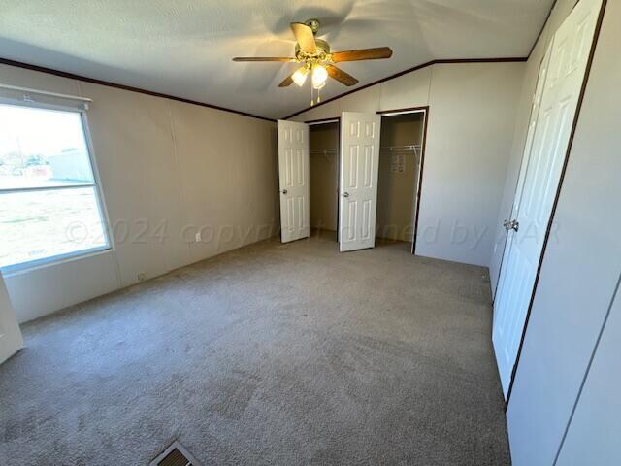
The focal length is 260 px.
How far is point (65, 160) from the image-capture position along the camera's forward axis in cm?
251

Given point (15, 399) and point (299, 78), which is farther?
point (299, 78)

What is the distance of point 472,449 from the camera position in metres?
1.30

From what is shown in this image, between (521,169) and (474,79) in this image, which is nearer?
(521,169)

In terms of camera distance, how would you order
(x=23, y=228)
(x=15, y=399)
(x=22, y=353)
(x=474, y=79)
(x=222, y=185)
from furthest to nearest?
(x=222, y=185)
(x=474, y=79)
(x=23, y=228)
(x=22, y=353)
(x=15, y=399)

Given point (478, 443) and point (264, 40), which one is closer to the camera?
point (478, 443)

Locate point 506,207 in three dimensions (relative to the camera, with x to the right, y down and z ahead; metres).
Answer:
(2.09, -0.27, 2.74)

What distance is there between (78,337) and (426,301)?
3221mm

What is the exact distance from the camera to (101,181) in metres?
2.74

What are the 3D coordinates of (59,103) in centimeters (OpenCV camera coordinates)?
(-232, -120, 238)

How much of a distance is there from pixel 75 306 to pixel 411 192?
4.80 meters

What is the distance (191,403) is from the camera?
5.16ft

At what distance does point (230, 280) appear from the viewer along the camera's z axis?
3227 millimetres

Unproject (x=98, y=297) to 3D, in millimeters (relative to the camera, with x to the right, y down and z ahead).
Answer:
(-2309, 703, 2805)

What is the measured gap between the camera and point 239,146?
421 centimetres

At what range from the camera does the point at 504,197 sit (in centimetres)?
307

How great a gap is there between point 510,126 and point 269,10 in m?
2.99

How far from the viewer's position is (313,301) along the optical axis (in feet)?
8.91

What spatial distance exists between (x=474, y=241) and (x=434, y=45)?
2461 mm

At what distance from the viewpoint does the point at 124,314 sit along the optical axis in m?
2.51

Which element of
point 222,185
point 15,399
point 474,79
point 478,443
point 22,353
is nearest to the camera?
point 478,443

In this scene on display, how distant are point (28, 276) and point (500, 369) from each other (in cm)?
394

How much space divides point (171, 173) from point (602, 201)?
12.5ft
